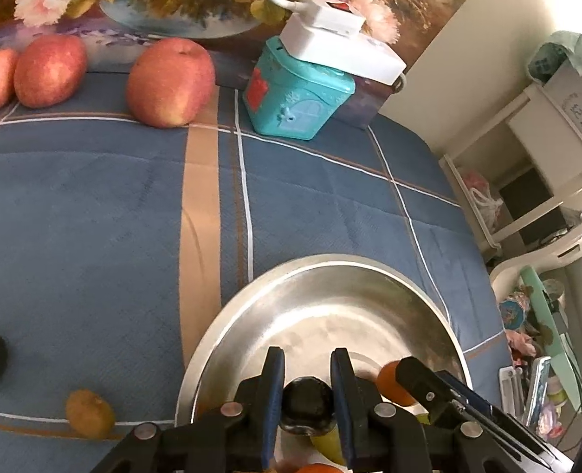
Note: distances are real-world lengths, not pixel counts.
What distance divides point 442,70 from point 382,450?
1.700 ft

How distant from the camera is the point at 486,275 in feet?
1.217

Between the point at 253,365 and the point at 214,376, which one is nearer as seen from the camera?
the point at 214,376

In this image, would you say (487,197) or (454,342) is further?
(487,197)

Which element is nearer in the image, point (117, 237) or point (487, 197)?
point (117, 237)

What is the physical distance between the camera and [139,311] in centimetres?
13.9

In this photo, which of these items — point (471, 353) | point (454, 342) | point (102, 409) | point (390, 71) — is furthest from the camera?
point (471, 353)

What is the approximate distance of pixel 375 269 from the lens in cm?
19.8

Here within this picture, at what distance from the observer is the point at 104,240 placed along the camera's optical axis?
14.6 cm

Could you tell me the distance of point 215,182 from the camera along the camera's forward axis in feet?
0.667

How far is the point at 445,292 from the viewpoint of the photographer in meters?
0.283

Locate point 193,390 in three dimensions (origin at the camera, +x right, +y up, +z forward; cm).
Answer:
(-4.4, -6.6, 10.7)

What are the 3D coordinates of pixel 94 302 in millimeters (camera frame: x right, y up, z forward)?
(-110, -32, 129)

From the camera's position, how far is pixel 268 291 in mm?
151

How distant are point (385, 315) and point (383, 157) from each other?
235 millimetres

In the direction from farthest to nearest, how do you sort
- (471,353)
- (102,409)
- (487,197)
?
(487,197)
(471,353)
(102,409)

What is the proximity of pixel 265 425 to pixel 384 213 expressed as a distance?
26.6cm

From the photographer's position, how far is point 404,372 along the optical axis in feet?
0.475

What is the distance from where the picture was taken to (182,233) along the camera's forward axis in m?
0.170

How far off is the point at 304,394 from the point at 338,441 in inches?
2.27

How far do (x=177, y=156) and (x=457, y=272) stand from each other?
341 mm

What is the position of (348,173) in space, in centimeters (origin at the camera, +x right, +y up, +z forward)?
(6.1, 6.8, 29.8)

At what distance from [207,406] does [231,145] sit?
0.657 feet
